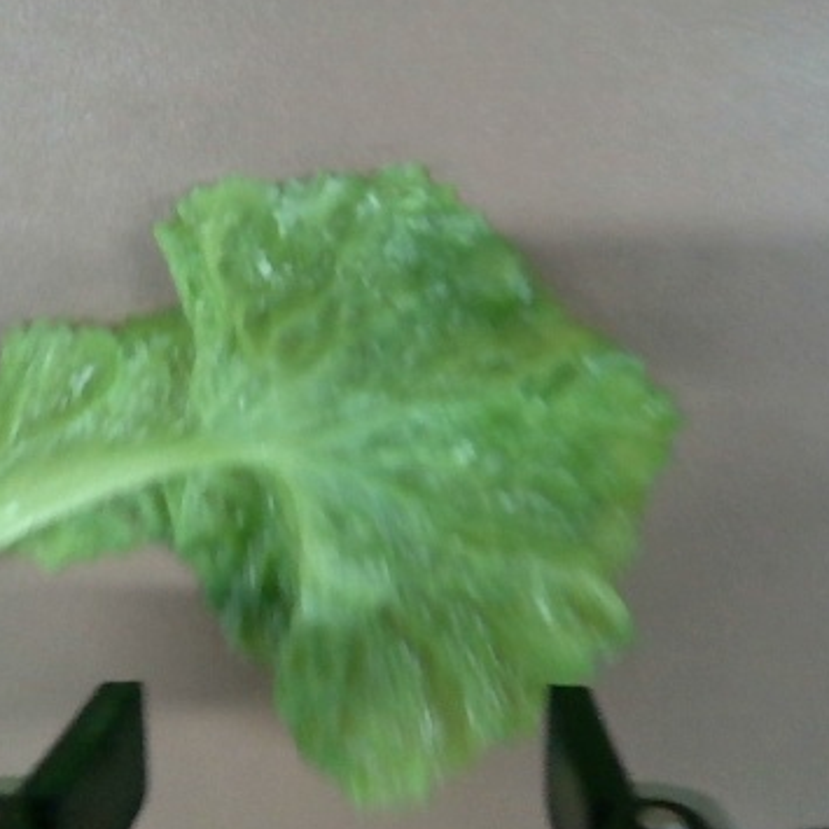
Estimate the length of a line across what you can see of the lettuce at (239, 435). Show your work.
Actual size ≈ 14.0 cm
Endpoints: (0, 357), (624, 562)
Apparent size = sqrt((624 - 0)^2 + (562 - 357)^2) = 657 px
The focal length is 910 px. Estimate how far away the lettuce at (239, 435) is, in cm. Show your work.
Depth = focal length * actual size / apparent size = 910 * 14.0 / 657 = 19.4 cm
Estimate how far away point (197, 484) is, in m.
0.191
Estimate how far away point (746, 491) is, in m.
0.210
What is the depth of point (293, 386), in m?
0.183
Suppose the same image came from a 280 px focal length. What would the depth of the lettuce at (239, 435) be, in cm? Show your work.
Depth = focal length * actual size / apparent size = 280 * 14.0 / 657 = 6.0 cm
